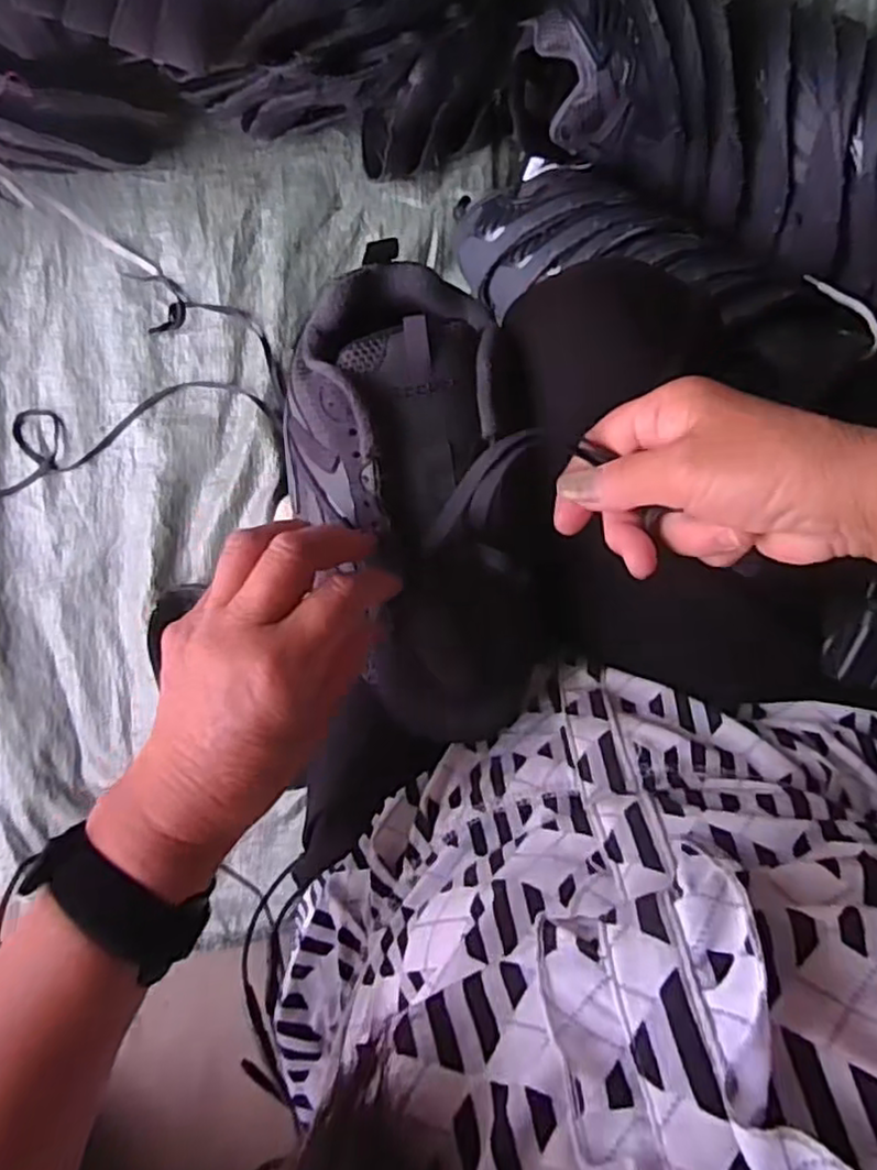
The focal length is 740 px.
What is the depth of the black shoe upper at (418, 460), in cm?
36.2
